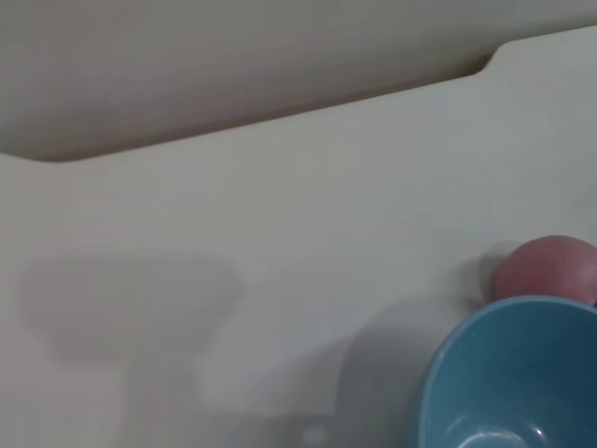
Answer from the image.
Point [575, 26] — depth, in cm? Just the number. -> 52.0
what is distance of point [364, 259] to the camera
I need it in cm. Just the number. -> 33.5
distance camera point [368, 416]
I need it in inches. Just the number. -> 11.3
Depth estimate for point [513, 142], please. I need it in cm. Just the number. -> 41.7
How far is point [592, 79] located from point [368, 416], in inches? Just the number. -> 14.1
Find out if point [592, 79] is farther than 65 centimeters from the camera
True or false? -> false
